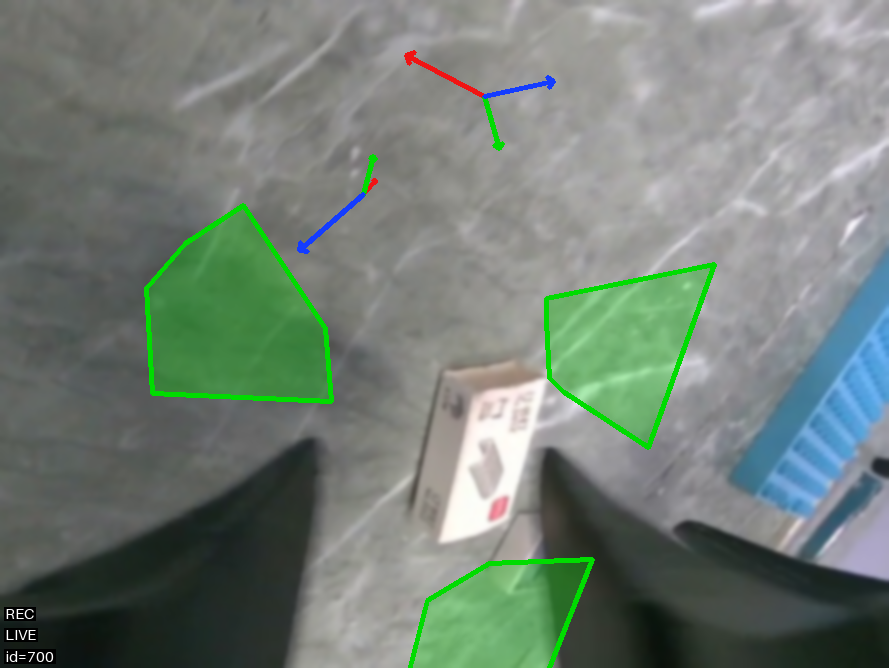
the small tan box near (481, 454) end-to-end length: 5.7 centimetres
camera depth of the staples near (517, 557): 28.9 centimetres
